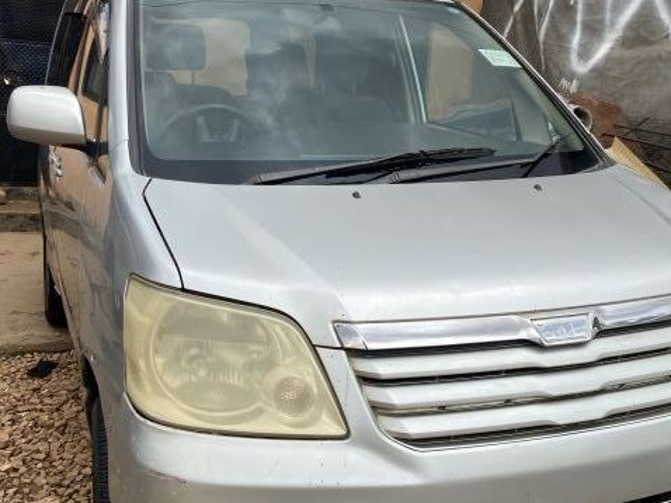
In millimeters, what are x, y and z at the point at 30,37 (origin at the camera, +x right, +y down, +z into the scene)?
(-2629, -1844, 7204)

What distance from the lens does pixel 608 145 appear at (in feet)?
19.5

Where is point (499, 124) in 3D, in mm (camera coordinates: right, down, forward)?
(595, -462, 3010)

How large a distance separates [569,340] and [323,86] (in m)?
1.36

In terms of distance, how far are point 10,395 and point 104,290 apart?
6.91ft

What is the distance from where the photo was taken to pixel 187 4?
9.65 ft

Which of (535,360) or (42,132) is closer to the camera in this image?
(535,360)

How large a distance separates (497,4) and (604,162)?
5.84m

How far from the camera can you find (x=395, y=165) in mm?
2551

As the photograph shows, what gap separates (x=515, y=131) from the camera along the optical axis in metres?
2.97

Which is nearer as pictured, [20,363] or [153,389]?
[153,389]

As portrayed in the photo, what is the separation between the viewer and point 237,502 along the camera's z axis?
1.72m

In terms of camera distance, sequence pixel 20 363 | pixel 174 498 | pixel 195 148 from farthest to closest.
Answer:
1. pixel 20 363
2. pixel 195 148
3. pixel 174 498

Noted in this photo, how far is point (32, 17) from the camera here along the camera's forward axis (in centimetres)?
716

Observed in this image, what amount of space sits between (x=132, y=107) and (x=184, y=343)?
968 mm

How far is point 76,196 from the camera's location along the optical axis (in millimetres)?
2990

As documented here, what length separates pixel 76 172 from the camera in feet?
9.89

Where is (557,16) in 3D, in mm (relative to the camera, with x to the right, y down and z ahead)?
(1992, -2106, 7393)

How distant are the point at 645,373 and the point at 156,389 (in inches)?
44.6

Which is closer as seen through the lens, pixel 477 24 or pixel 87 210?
pixel 87 210

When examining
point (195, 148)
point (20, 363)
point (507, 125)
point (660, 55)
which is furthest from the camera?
point (660, 55)

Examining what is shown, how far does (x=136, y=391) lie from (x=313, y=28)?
1640 mm

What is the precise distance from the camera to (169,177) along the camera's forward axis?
2.31 metres
